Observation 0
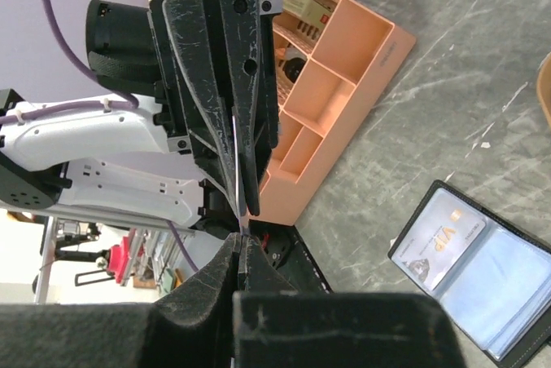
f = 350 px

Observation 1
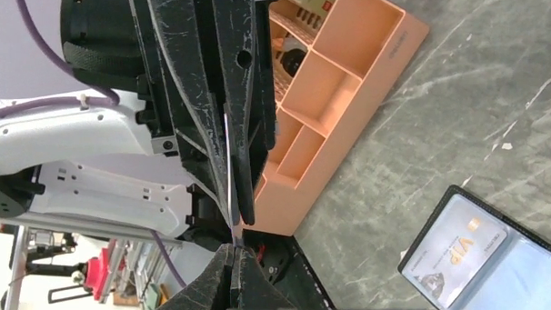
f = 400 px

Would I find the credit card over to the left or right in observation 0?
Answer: Right
